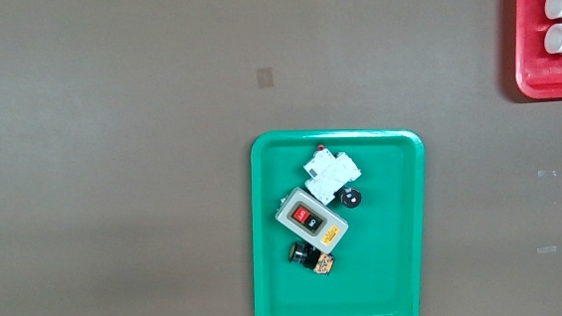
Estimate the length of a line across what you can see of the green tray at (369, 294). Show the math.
Physical span: about 26.2 cm
Edge pixels: (253, 234), (421, 234)
Span in pixels = 421 - 253 = 168 px
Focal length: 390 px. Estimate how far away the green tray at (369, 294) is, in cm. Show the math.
Depth = focal length * physical span / span in pixels = 390 * 26.2 / 168 = 60.8 cm
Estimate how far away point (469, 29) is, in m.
0.584
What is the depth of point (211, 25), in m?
0.581
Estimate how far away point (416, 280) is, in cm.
61.0
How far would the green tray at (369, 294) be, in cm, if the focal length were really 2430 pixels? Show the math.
Depth = focal length * physical span / span in pixels = 2430 * 26.2 / 168 = 379.0 cm
